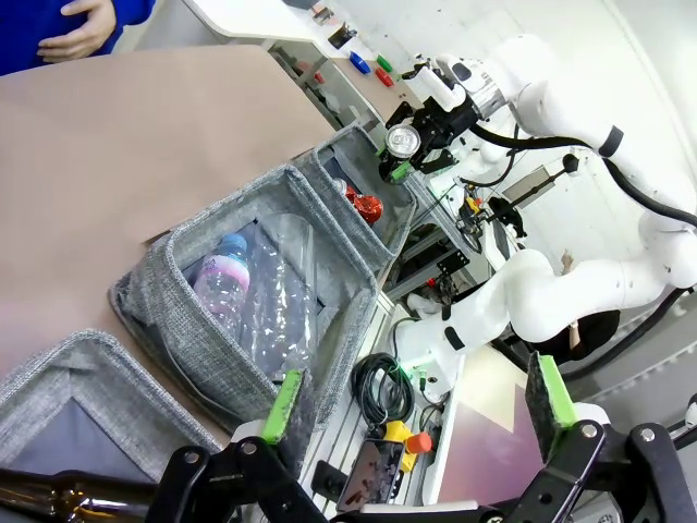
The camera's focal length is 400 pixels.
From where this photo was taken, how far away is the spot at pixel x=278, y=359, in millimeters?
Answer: It's about 442 mm away.
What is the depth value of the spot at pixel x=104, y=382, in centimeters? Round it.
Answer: That's 27 cm.
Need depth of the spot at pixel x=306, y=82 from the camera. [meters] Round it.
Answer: I'd estimate 2.72 m.
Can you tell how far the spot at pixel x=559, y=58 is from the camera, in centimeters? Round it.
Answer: Roughly 235 cm from the viewpoint.
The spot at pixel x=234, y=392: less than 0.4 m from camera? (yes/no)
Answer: Yes.
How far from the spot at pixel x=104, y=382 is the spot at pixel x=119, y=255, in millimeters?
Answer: ~147 mm
